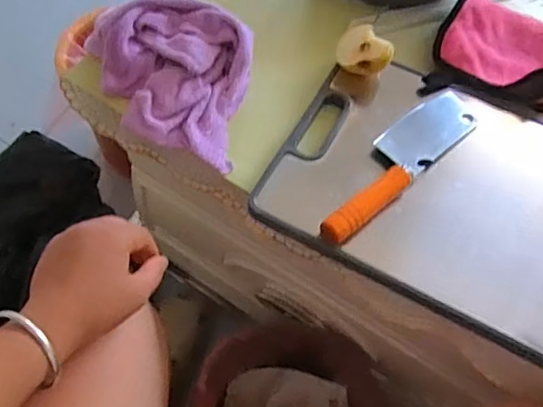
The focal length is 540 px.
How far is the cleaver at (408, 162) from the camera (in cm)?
49.6
